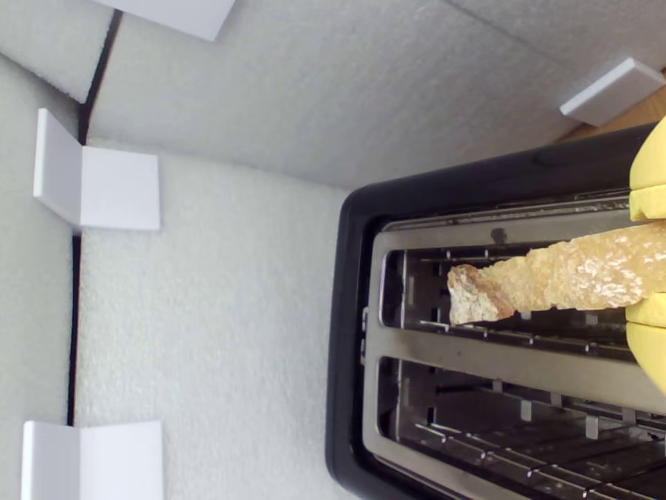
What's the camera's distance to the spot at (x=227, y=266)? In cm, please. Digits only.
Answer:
44.0
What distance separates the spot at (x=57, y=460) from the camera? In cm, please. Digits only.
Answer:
31.5
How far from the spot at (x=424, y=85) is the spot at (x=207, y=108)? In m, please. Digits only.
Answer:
0.173
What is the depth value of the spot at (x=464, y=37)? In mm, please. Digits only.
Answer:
377
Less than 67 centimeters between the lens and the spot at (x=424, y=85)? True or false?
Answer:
true
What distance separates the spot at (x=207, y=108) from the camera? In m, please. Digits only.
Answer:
0.414
